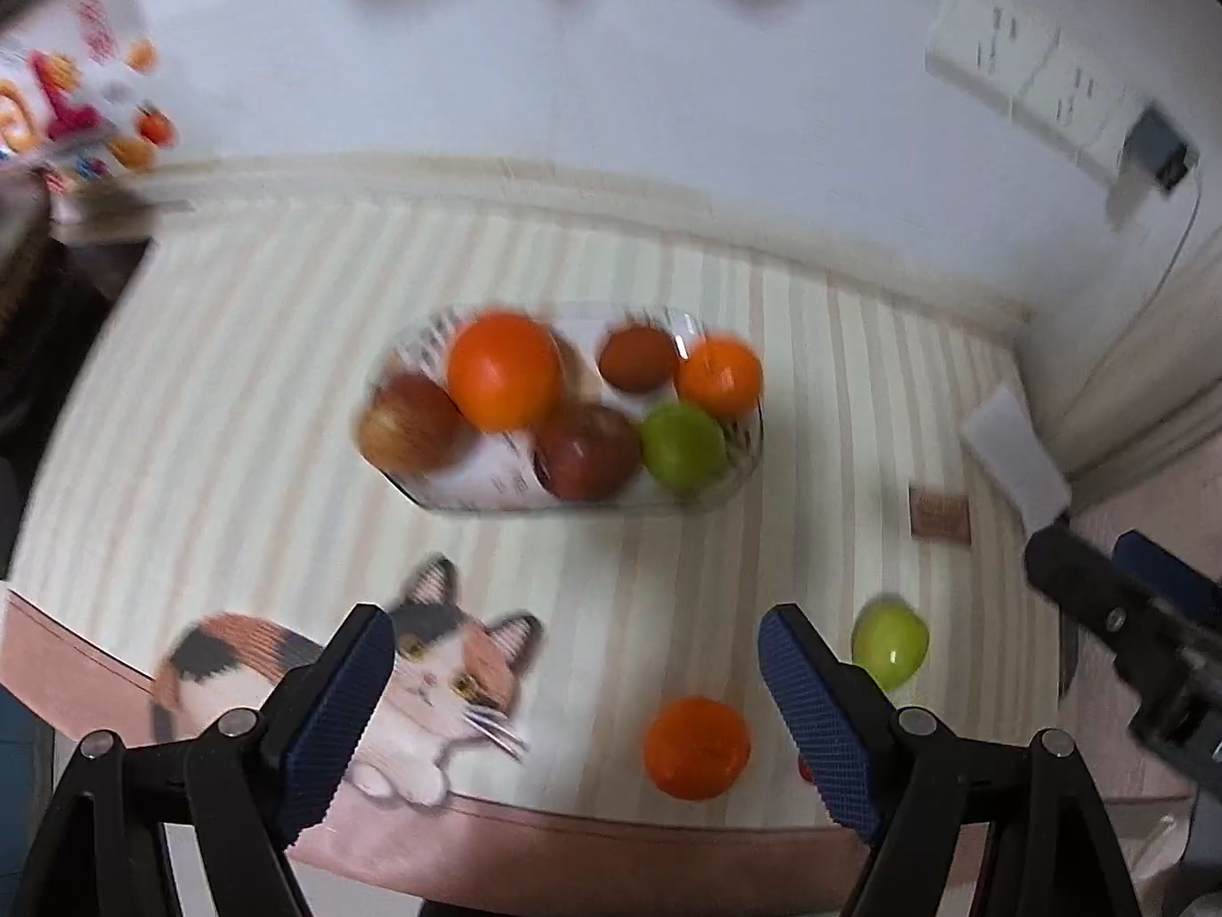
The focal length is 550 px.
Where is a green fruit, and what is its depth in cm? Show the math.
Position in the image: (685, 448)
Edges: (655, 408), (708, 482)
Span in the image = √((708 - 655)² + (482 - 408)²) = 91 px
Actual span ≈ 5.8 cm
Distance from the camera = focal length × actual span / span in the image = 550 × 5.8 / 91 = 35.1 cm
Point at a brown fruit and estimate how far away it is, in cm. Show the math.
Position in the image: (586, 448)
Edges: (533, 452), (639, 452)
Span in the image = 639 - 533 = 106 px
Actual span ≈ 6.4 cm
Distance from the camera = focal length × actual span / span in the image = 550 × 6.4 / 106 = 33.2 cm
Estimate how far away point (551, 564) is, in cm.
35.4
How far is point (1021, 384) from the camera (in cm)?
46.6
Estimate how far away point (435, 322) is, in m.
0.39
